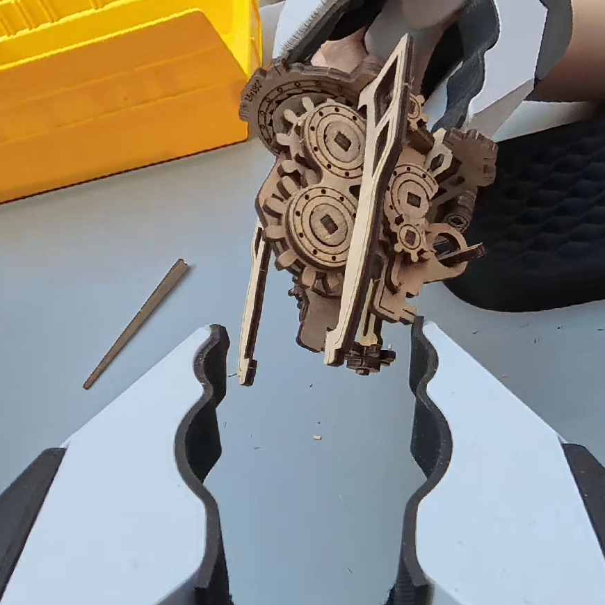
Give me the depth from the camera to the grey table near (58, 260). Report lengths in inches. 16.8 in
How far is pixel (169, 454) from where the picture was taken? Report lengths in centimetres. 9.0 cm
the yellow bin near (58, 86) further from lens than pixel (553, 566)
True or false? true
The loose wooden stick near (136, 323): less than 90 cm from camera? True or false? true
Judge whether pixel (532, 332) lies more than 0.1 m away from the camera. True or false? true
